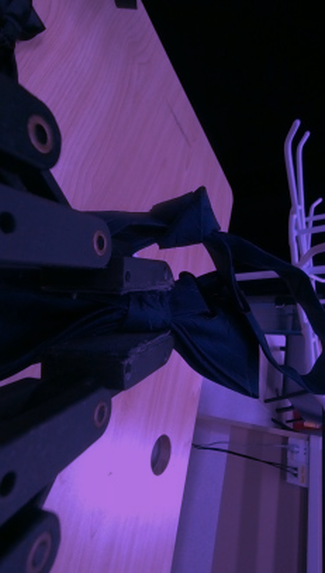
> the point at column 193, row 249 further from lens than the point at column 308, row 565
no
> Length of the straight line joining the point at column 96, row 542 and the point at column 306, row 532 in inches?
~48.5 inches
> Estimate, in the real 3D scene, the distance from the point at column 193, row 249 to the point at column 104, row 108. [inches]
~9.8 inches
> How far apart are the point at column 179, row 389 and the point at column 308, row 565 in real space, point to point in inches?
~46.4 inches
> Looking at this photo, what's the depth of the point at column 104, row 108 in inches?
~13.8 inches
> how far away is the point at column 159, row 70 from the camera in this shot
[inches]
~18.1 inches
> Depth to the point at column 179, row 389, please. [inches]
~17.9 inches
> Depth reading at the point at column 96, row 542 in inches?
~12.1 inches
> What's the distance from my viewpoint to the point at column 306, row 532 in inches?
~45.1 inches
